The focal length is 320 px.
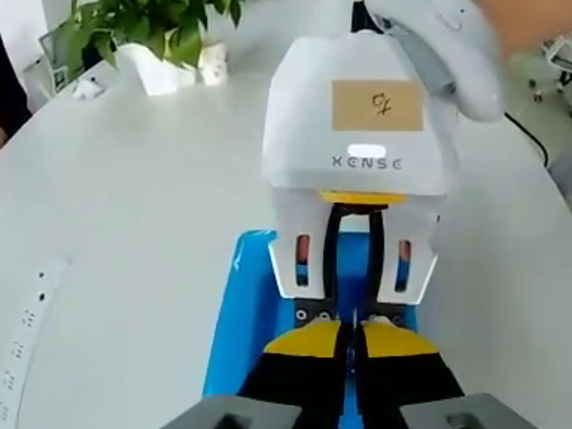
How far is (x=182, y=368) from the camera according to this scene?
0.715 feet

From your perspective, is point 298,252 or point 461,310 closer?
point 298,252

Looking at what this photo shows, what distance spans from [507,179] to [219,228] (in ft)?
1.061

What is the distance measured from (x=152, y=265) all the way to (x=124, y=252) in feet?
0.149

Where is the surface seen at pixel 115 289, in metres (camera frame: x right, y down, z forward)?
(-0.171, 0.077, 0.274)

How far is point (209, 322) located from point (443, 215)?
236 mm

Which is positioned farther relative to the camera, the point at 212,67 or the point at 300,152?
the point at 212,67

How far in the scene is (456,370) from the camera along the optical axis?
18.3cm

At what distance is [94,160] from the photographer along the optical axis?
44.0 centimetres

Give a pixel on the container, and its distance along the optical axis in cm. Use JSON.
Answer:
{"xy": [239, 321], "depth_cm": 21.1}

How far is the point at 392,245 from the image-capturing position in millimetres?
147

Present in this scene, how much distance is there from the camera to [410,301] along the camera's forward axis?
148mm

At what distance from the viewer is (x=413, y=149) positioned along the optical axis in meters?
0.078

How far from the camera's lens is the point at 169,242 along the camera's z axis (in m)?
0.307

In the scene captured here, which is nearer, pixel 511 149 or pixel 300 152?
pixel 300 152

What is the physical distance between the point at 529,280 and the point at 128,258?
0.385 meters

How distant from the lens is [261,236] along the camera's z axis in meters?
0.231

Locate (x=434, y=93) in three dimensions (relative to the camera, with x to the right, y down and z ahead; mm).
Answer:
(43, -36, 80)
